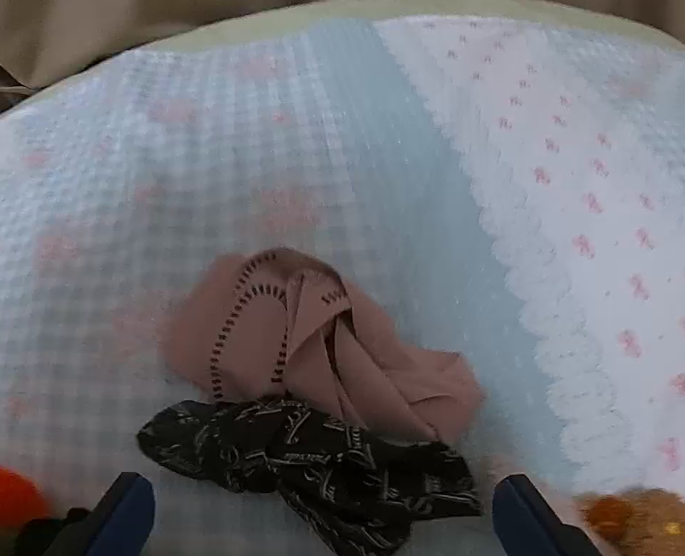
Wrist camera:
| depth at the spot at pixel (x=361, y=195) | 252 millimetres |
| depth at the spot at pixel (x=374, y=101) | 313 millimetres |
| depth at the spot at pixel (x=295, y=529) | 149 millimetres |
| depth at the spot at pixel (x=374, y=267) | 220 millimetres |
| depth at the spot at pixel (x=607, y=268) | 211 millimetres |
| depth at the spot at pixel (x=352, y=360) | 167 millimetres |
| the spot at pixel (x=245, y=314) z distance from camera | 181 millimetres |
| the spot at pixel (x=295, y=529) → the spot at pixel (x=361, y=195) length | 179 millimetres |
